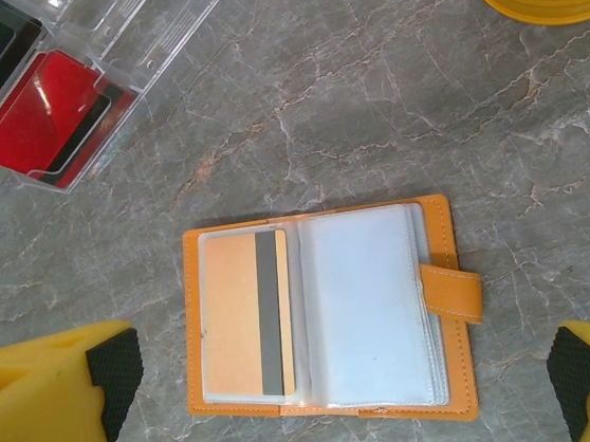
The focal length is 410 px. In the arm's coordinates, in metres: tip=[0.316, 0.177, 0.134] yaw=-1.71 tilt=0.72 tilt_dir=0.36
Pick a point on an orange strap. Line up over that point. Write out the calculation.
Orange strap: pixel (452, 291)
Going straight down, the gripper lands at: (434, 296)
Gap right in the picture ≈ 0.009 m
Gap up in the picture ≈ 0.002 m
Picture right, in the arm's axes = (cos(yaw), sin(yaw)) = (cos(-1.71), sin(-1.71)) = (-0.139, -0.990)
Picture up, in the arm's axes = (-sin(yaw), cos(yaw)) = (0.990, -0.139)
Move = gap right × picture right + gap up × picture up = 0.009 × (-0.139, -0.990) + 0.002 × (0.990, -0.139) = (0.001, -0.009) m
New position = tip + move = (0.316, 0.177) + (0.001, -0.009) = (0.317, 0.168) m
Length of the move = √(0.001² + (-0.009)²) = 0.009 m
Lined up before moving (within 0.02 m)? 0.009 < 0.02, so yes
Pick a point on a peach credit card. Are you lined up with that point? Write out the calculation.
Peach credit card: pixel (247, 351)
Going straight down, the gripper lands at: (434, 296)
Gap right in the picture ≈ -0.101 m
Gap up in the picture ≈ -0.033 m
Picture right, in the arm's axes = (cos(yaw), sin(yaw)) = (cos(-1.71), sin(-1.71)) = (-0.139, -0.990)
Picture up, in the arm's axes = (-sin(yaw), cos(yaw)) = (0.990, -0.139)
Move = gap right × picture right + gap up × picture up = -0.101 × (-0.139, -0.990) + (-0.033) × (0.990, -0.139) = (-0.019, 0.105) m
New position = tip + move = (0.316, 0.177) + (-0.019, 0.105) = (0.297, 0.282) m
Length of the move = √((-0.019)² + 0.105²) = 0.107 m
Lined up (within 0.02 m)? 0.107 ≥ 0.02, so no
